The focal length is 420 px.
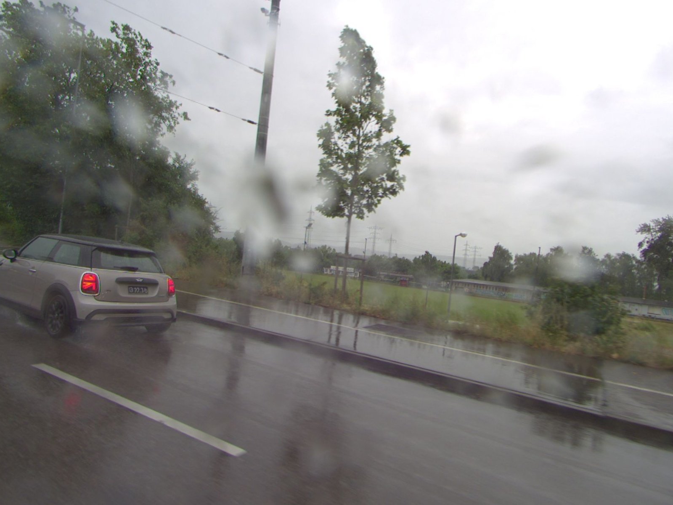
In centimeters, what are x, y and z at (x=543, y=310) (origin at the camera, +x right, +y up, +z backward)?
(533, -144, -1043)

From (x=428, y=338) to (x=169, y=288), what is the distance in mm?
6831

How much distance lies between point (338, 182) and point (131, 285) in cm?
794

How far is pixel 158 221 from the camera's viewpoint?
758 inches

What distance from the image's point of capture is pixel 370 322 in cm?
1136

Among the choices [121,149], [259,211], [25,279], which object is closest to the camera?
[25,279]

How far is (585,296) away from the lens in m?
10.4

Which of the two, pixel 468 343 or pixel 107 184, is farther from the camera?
pixel 107 184

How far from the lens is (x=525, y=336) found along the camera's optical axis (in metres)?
9.60

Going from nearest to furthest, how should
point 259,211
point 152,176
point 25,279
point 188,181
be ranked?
point 25,279 → point 259,211 → point 152,176 → point 188,181

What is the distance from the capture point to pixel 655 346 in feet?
27.9

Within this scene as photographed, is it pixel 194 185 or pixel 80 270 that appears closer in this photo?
pixel 80 270

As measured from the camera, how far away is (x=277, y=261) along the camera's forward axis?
22.7 m

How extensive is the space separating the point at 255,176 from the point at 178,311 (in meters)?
9.40

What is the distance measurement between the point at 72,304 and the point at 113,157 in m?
17.6

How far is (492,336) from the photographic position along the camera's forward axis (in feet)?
32.4

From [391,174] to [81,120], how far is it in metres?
18.0

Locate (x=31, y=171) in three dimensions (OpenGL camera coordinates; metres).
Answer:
(-17.43, 4.43, -24.62)

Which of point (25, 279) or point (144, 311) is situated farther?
point (25, 279)

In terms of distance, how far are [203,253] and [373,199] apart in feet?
25.6

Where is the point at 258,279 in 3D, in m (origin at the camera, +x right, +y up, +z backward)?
(-2.79, -0.94, -15.08)

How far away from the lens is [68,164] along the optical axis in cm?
2085

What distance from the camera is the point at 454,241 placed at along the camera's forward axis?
20.7 meters
